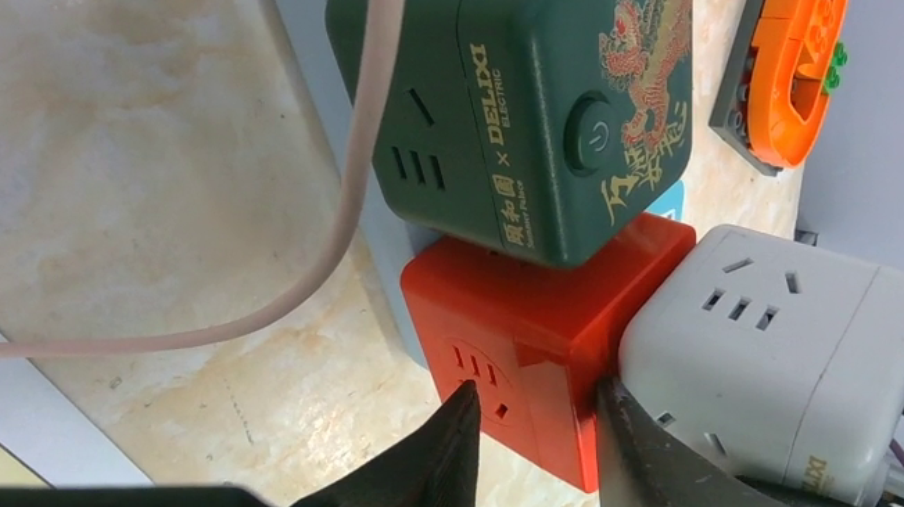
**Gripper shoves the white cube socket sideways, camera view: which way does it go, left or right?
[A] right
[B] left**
[A] right

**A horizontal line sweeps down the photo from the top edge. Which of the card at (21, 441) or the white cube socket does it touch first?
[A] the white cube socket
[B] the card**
[A] the white cube socket

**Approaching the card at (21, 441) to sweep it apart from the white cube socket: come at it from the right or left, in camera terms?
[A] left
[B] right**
[B] right

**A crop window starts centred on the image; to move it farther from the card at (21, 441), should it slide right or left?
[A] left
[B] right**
[B] right

